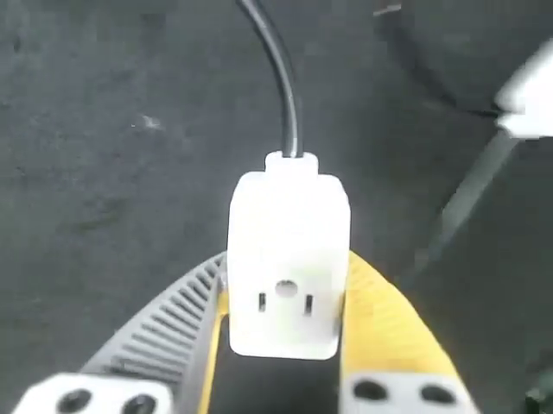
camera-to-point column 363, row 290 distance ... 4 in
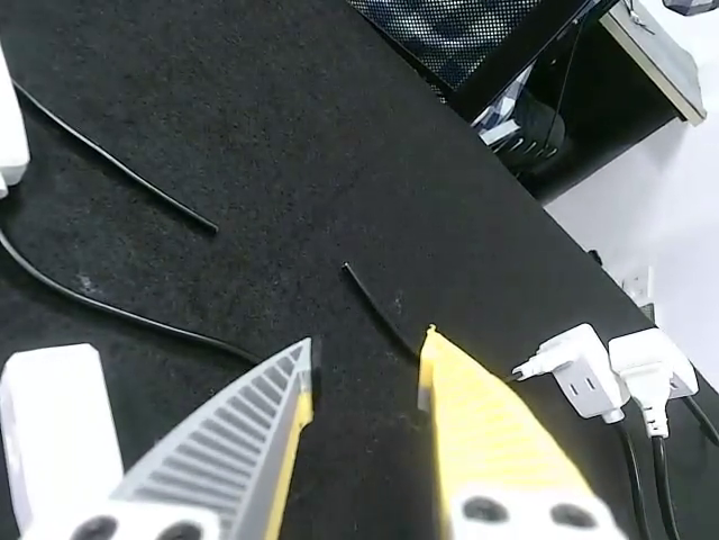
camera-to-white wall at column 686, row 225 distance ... 58 in
